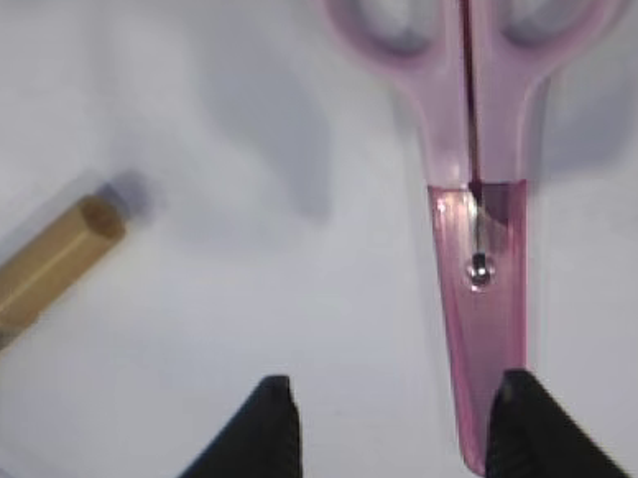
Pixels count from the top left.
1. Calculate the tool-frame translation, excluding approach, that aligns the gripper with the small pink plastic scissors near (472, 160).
right: 0.02 m and up: 0.02 m
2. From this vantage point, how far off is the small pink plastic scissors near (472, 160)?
about 0.15 m
